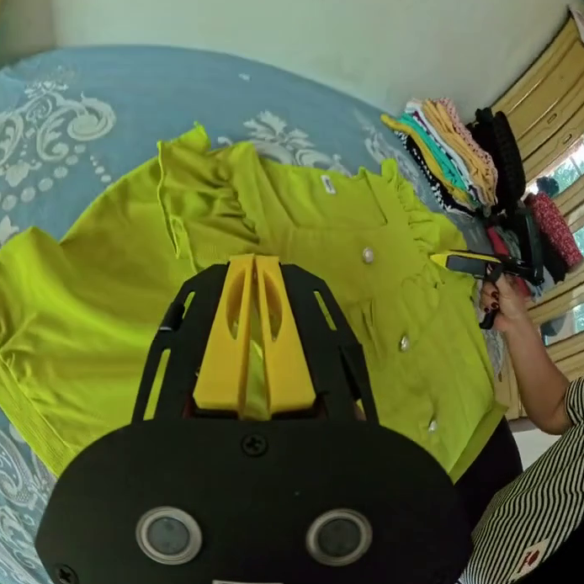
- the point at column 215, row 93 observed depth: 37.8 cm
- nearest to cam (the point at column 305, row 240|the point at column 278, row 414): the point at column 278, row 414
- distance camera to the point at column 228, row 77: 42.4 cm
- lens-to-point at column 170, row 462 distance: 4.3 cm
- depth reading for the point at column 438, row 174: 77.3 cm
